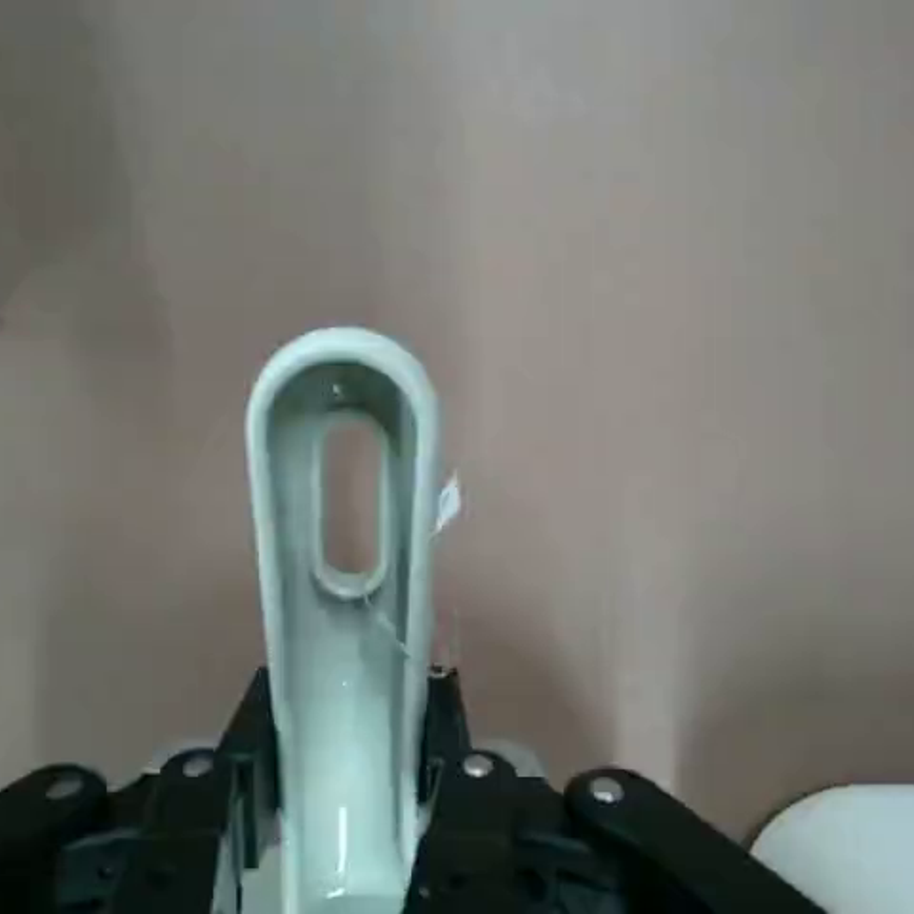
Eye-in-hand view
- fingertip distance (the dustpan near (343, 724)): 1.3 centimetres
